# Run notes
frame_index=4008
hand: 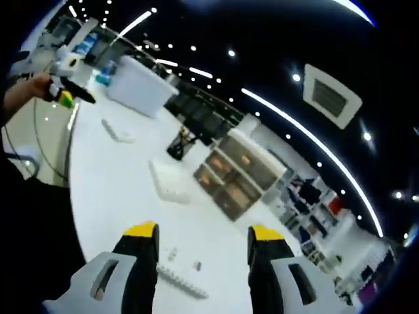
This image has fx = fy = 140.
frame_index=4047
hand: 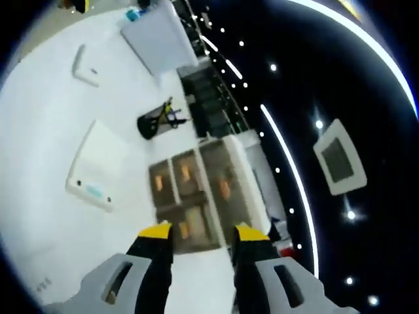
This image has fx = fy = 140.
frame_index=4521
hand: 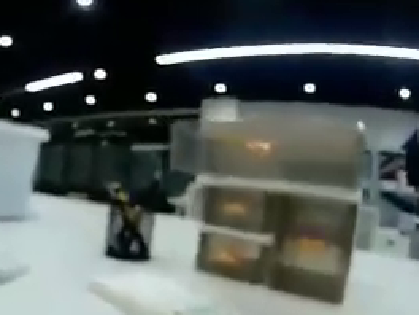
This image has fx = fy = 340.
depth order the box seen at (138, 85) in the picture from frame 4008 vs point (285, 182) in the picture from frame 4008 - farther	point (285, 182) in the picture from frame 4008
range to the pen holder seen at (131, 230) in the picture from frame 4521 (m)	0.52
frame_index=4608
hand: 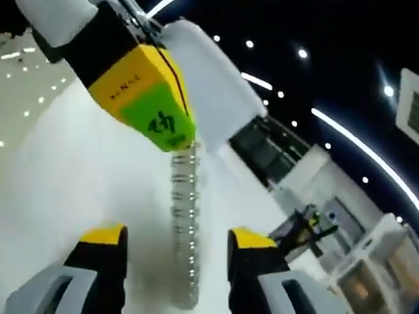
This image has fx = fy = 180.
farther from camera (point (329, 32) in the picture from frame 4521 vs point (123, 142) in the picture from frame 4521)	point (123, 142) in the picture from frame 4521
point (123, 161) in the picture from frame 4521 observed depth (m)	5.74
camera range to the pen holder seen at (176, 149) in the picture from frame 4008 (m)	0.54
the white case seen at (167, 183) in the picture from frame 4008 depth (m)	0.33
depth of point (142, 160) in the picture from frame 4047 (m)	0.33
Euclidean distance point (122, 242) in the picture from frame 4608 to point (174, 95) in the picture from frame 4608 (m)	0.08
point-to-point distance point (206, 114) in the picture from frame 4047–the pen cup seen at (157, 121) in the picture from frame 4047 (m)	5.38
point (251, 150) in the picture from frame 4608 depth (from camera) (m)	5.62
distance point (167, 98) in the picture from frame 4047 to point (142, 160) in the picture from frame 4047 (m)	0.56
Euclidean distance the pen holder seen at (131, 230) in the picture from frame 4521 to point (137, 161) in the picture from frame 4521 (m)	5.39
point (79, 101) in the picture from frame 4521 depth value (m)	5.73
